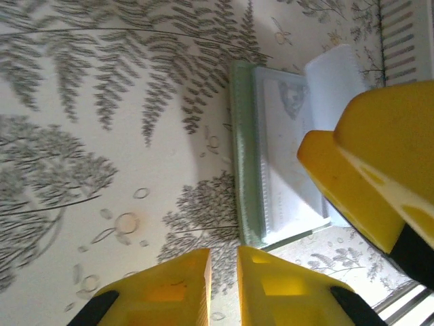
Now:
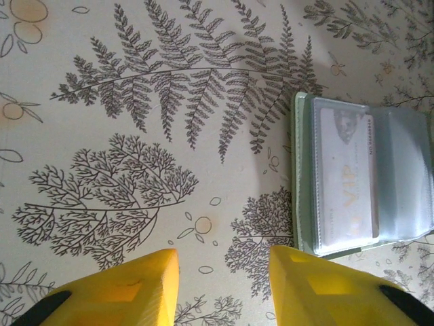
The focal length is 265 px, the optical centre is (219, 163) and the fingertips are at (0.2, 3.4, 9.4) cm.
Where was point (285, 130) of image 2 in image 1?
[224, 106]
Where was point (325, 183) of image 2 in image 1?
[271, 163]
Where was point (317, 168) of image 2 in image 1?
[262, 147]
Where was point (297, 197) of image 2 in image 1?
[240, 182]
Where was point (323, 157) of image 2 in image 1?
[268, 135]
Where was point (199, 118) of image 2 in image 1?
[113, 92]
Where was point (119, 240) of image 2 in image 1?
[5, 255]
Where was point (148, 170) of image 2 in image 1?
[44, 160]
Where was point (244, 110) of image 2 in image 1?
[173, 82]
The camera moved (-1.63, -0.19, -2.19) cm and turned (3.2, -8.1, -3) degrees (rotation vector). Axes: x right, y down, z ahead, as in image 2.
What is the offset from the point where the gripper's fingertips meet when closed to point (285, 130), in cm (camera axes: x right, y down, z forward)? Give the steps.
In image 1: (224, 106)
Lens distortion: small
With the camera's turn undone = (224, 106) rotated by (-3.2, 8.1, 3) degrees = (264, 122)
Parallax in x = 264 - 285 = -21 px
Pixels from centre = 264 - 219 = 45 px
Depth = (focal length · move right - pixels from centre · move ahead) / parallax = (265 · (-1.63) - 45 · (-2.19)) / (-21) = (-431.95 - (-98.55)) / (-21) = -333.4 / (-21) = 15.9 cm
Right of the camera = (x - centre x) · depth / focal length = (285 - 219) · 15.9 / 265 = 4.0 cm
Down from the camera = (y - centre y) · depth / focal length = (130 - 163) · 15.9 / 265 = -2.0 cm
Offset = (right, down, depth) - fingertips = (4.0, -2.0, 15.9) - (0.2, 3.4, 9.4) = (3.8, -5.4, 6.5) cm
Between the fingers? no
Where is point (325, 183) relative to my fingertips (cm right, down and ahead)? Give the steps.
In image 1: (271, 163)
Lens distortion: small
With the camera's turn undone = (271, 163) rotated by (-3.2, 8.1, 3) degrees = (311, 182)
Parallax in x = 311 - 325 = -14 px
Pixels from centre = 311 - 219 = 92 px
Depth = (focal length · move right - pixels from centre · move ahead) / parallax = (265 · (-1.63) - 92 · (-2.19)) / (-14) = (-431.95 - (-201.48)) / (-14) = -230.47 / (-14) = 16.5 cm
Right of the camera = (x - centre x) · depth / focal length = (325 - 219) · 16.5 / 265 = 6.6 cm
Down from the camera = (y - centre y) · depth / focal length = (183 - 163) · 16.5 / 265 = 1.2 cm
Offset = (right, down, depth) - fingertips = (6.6, 1.2, 16.5) - (0.2, 3.4, 9.4) = (6.4, -2.2, 7.1) cm
Between the fingers? no
